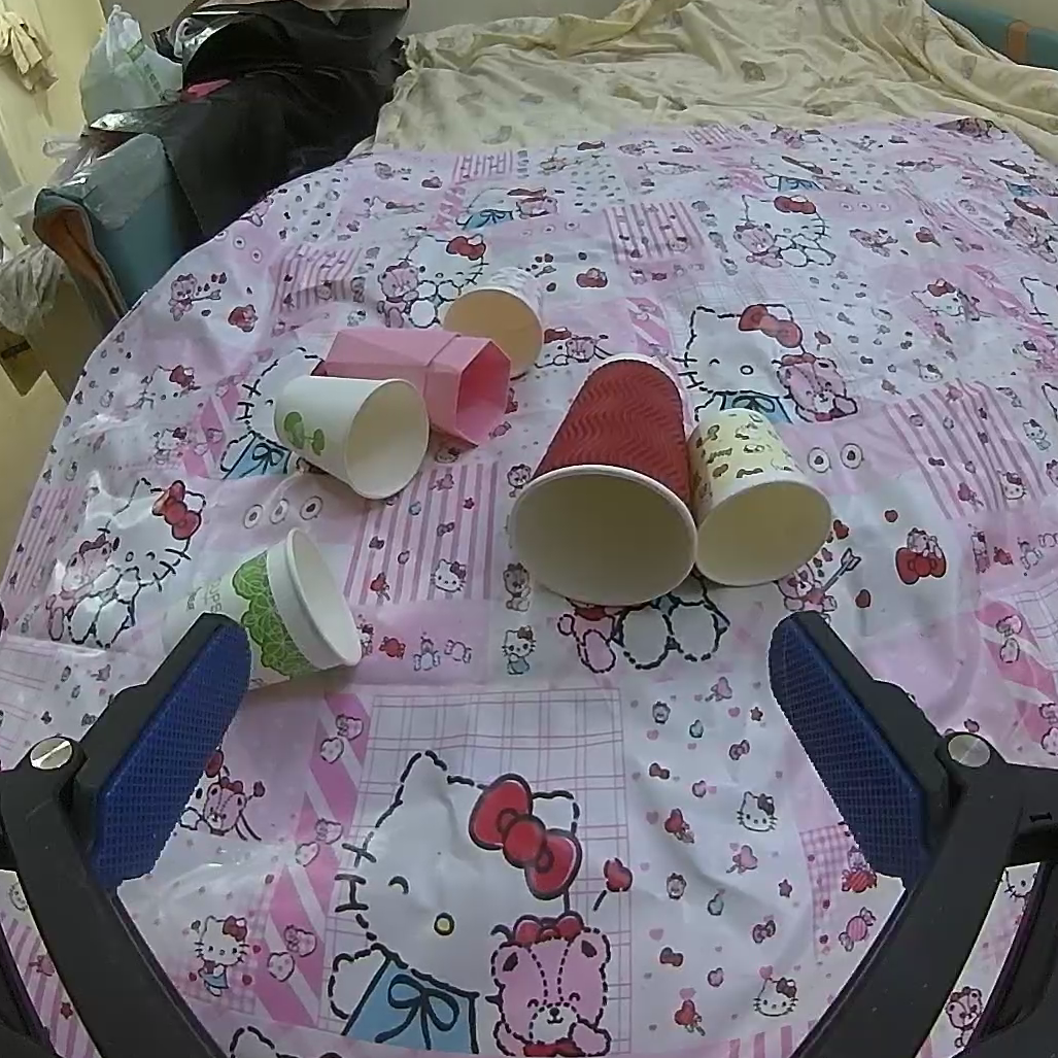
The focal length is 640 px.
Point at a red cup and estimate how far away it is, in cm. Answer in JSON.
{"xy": [600, 522], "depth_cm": 27.6}
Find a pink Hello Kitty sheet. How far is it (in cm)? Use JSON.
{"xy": [554, 828], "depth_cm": 21.9}
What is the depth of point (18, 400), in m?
1.731
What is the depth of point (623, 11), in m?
1.211
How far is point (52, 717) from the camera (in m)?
0.267
